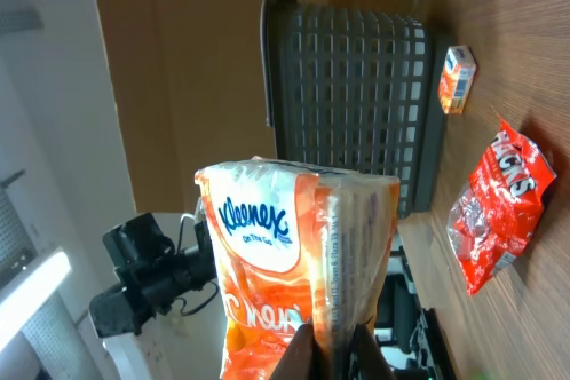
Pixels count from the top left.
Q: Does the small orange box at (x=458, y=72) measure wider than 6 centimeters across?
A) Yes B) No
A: B
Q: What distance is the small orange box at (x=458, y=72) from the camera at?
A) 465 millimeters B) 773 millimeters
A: A
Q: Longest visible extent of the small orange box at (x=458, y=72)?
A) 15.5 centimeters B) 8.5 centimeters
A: B
